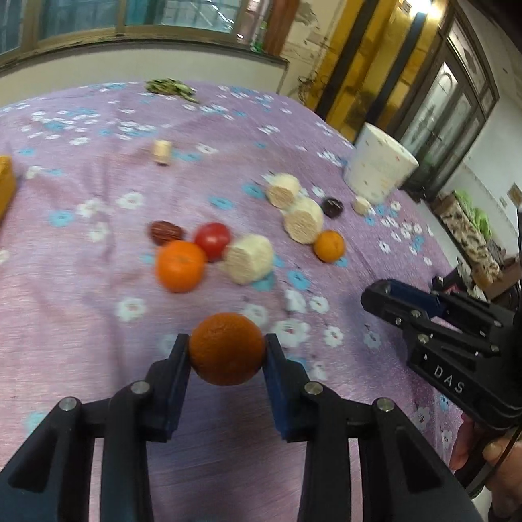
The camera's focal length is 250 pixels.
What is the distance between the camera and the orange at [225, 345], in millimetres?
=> 103 mm.
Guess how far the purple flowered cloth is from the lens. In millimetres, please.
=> 144 mm.
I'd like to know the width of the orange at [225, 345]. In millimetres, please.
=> 34 mm.
